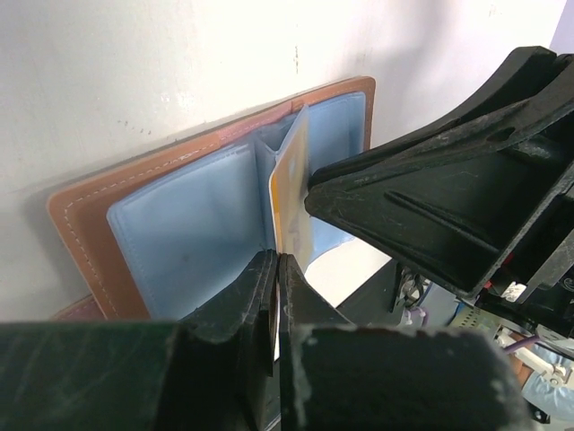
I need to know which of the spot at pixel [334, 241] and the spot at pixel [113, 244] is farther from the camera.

The spot at pixel [334, 241].

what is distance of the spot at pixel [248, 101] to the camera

138 mm.

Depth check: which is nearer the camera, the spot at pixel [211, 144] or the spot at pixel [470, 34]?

The spot at pixel [211, 144].

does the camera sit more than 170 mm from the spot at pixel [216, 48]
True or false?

False.

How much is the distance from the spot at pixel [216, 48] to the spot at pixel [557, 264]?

153 mm.

